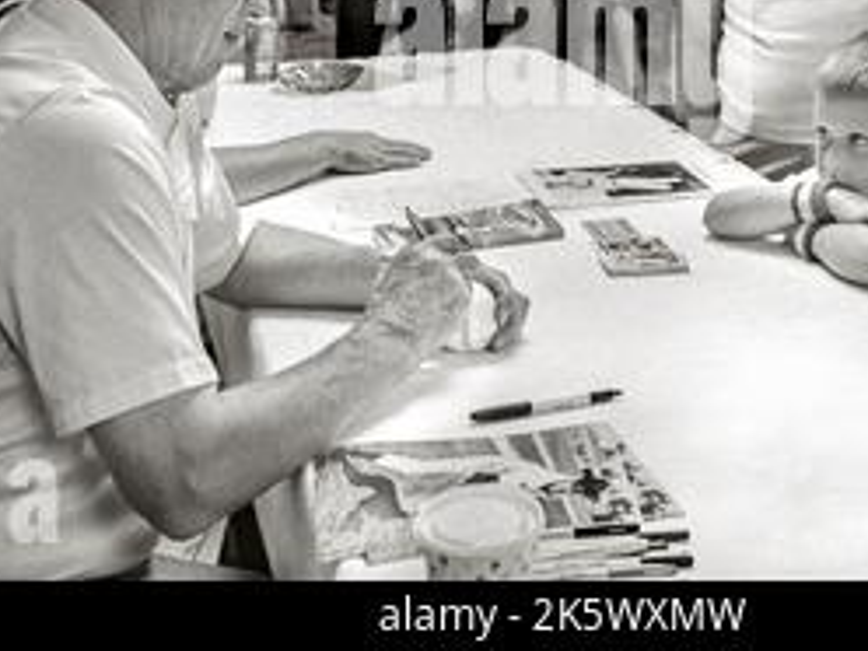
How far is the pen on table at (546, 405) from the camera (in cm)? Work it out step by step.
Endpoints: (468, 418), (622, 395)
Actual size ≈ 14.5 cm
Apparent size = √((622 − 468)² + (418 − 395)²) = 156 px
Focal length ≈ 1730 px
Distance = focal length × actual size / apparent size = 1730 × 14.5 / 156 = 160.8 cm
